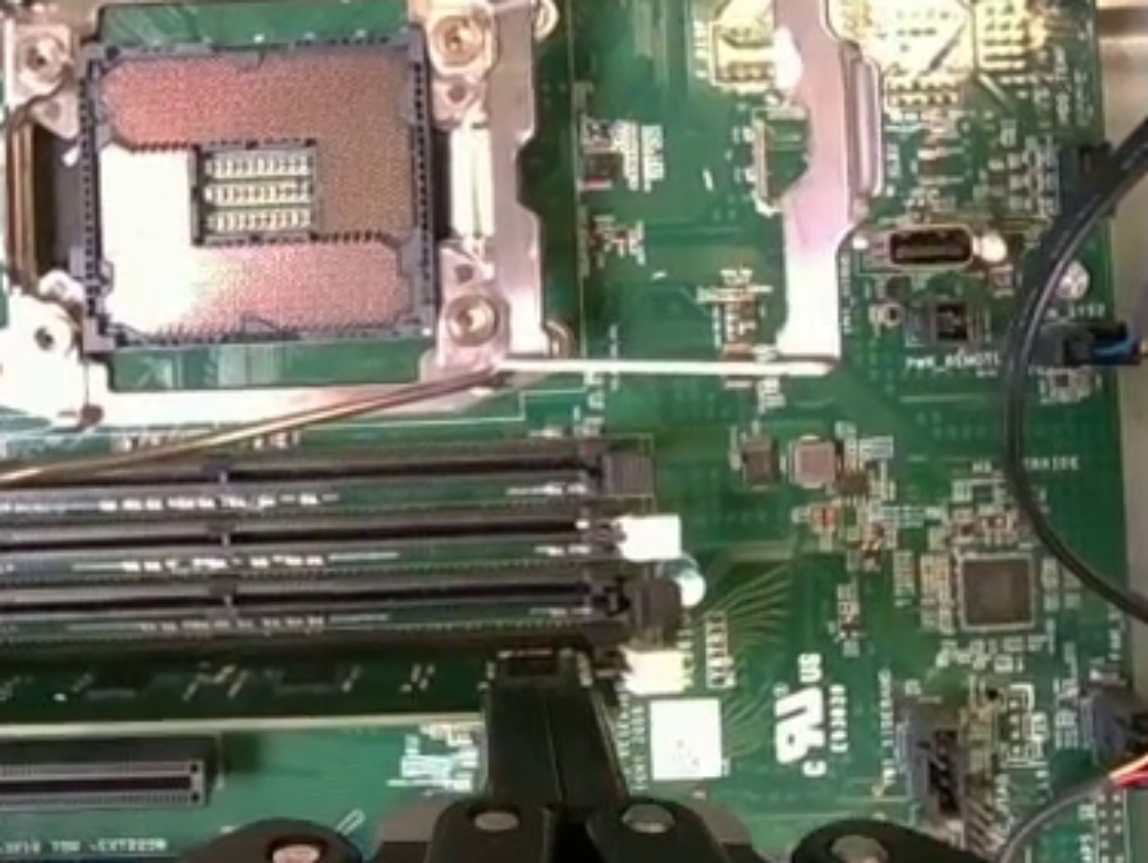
Tell me if the square processor socket near x=259, y=182 would slide into a 0.04m opening without touching the sides.
no
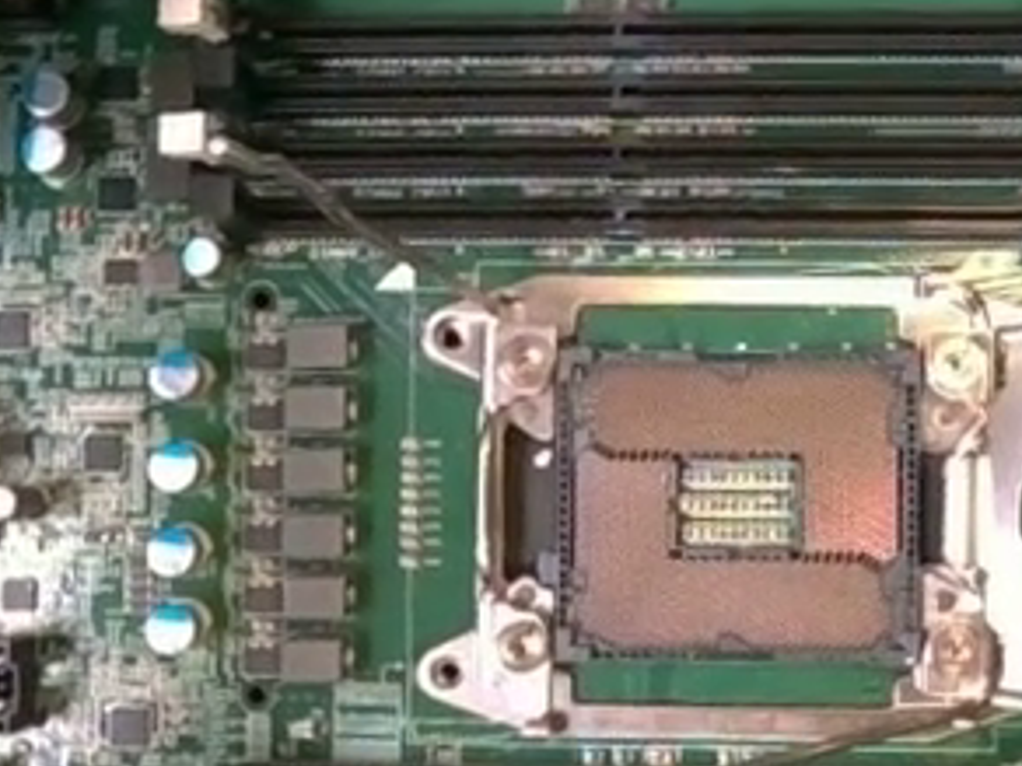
Tell me if the open CPU socket near x=726, y=501 would slide into a 0.2m opening without touching the sides.
yes
